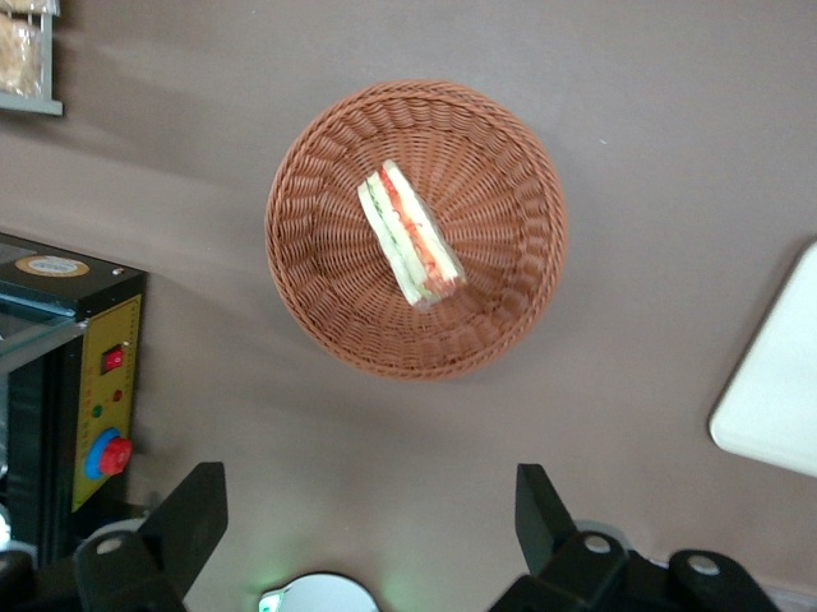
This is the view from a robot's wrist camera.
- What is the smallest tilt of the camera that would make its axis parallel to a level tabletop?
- 73 degrees
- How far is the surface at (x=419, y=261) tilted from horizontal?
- 43 degrees
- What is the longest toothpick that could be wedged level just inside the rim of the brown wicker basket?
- 27.4 centimeters
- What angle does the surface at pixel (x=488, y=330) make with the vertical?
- 33 degrees
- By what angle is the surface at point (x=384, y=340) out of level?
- 53 degrees
